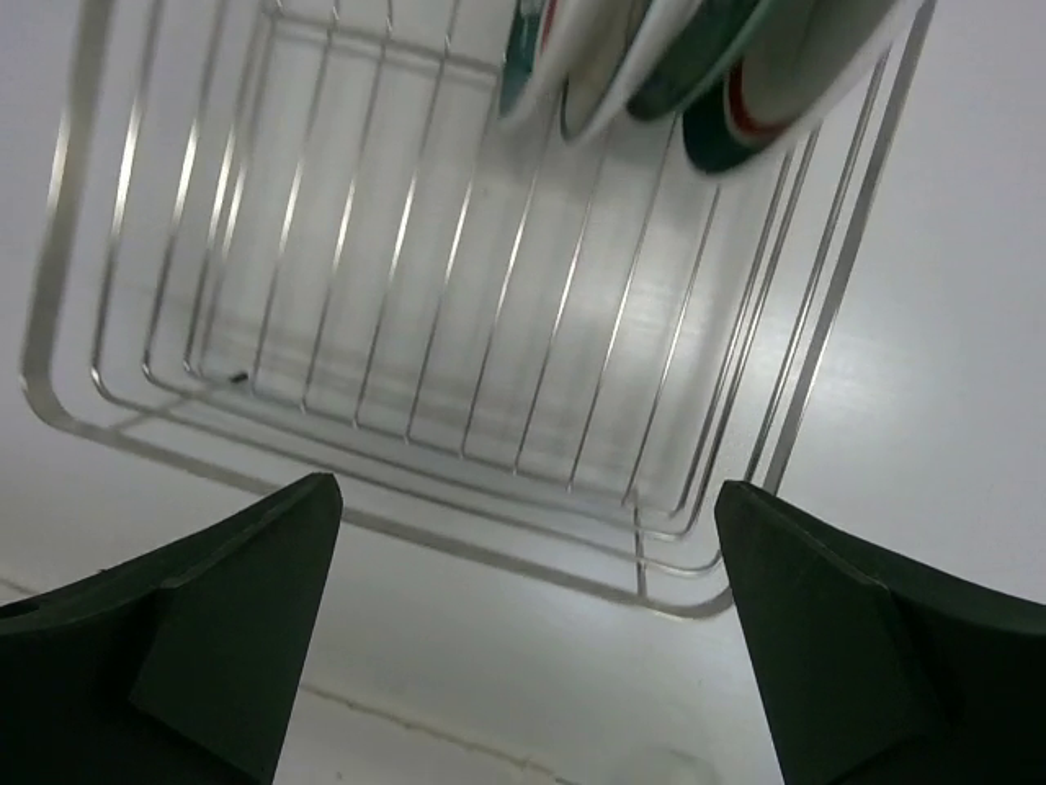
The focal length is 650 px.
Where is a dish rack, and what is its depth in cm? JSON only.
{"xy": [531, 342], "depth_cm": 35.7}
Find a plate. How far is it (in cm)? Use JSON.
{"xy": [844, 48], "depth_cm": 18.9}
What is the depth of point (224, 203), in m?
0.37
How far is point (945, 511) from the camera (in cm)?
34.3
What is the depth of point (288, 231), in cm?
36.3
